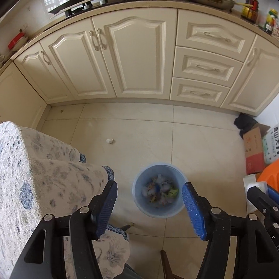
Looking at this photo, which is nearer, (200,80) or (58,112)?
(200,80)

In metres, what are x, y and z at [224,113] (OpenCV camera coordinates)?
(0.705, -0.238, 0.942)

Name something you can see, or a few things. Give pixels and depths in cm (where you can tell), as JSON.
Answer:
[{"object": "cloth-covered counter", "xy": [20, 171]}, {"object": "blue bin", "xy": [158, 191], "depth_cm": 69.6}, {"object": "small white scrap", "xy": [110, 141], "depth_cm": 91.8}]

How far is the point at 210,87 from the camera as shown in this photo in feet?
2.43

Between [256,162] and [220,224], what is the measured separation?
93.6cm

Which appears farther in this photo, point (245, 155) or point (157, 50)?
point (245, 155)

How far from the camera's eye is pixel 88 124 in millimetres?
1021

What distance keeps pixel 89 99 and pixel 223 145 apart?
113.4 centimetres

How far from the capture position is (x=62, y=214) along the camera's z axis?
147 millimetres

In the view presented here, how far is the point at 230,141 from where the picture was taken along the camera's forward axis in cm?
83.8

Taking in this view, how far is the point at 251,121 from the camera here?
2.585ft

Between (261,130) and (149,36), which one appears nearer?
(149,36)

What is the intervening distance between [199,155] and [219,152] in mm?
161

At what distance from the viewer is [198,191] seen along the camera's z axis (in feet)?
2.38

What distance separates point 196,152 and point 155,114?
412 millimetres

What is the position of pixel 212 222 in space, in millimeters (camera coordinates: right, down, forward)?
(45, 51, 61)

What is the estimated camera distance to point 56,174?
18.1 centimetres

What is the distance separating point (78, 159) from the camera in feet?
1.37
